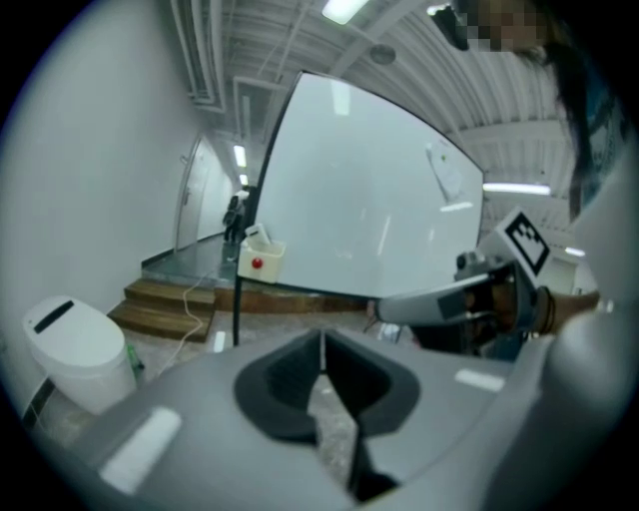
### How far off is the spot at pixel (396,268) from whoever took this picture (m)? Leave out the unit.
0.584

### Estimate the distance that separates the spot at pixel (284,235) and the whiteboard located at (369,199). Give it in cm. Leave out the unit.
33.5

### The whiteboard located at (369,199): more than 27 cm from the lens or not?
yes

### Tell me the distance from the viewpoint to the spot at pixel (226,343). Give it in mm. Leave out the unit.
1044

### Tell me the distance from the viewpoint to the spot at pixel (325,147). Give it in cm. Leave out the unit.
46.3

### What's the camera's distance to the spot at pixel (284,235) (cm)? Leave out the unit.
49.6

